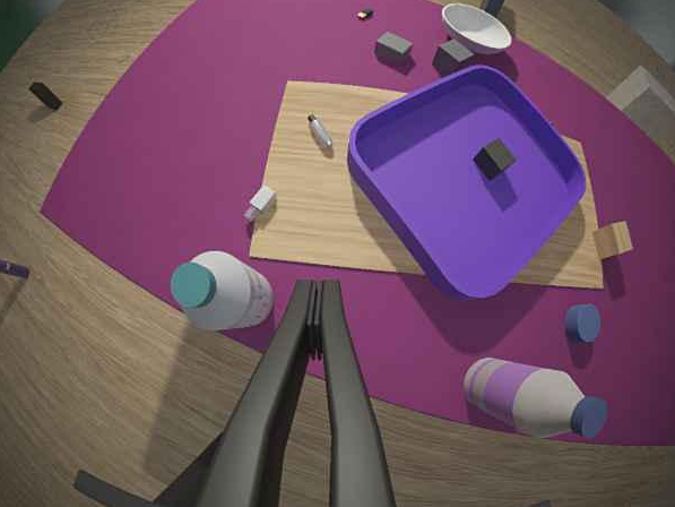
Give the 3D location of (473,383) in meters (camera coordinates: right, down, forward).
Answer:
(0.147, 0.142, 0.282)

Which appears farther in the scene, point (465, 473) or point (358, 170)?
point (465, 473)

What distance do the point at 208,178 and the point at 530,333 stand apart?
1.491 feet

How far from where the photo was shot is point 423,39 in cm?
41.4

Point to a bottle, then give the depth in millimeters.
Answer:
(222, 292), 201 millimeters

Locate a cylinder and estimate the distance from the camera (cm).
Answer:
(582, 323), 29.2 cm

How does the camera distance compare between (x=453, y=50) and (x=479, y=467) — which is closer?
(x=453, y=50)

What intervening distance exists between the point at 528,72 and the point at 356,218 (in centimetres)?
46.1

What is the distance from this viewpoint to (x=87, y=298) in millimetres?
943

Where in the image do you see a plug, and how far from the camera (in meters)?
[260,203], 0.323 meters

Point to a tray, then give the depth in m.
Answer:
(452, 186), 0.347 m

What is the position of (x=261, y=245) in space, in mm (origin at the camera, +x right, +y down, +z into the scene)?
(-85, -9, 328)

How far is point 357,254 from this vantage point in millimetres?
329

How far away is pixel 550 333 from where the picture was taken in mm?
317

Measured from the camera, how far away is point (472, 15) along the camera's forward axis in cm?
40.6

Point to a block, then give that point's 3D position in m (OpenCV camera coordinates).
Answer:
(494, 159), at (0.194, -0.116, 0.321)

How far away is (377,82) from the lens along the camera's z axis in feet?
1.263

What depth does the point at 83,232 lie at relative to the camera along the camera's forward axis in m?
0.326

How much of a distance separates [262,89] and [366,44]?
189 mm

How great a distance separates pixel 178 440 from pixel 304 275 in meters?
1.019

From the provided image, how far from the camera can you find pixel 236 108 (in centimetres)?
36.9
